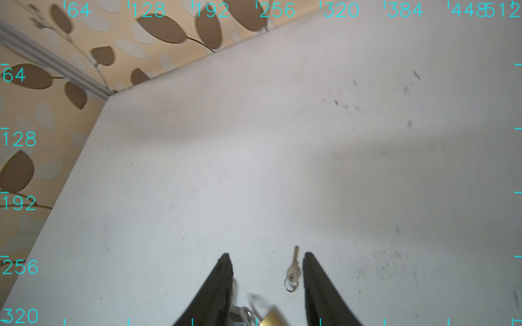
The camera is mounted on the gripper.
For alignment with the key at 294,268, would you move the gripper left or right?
right

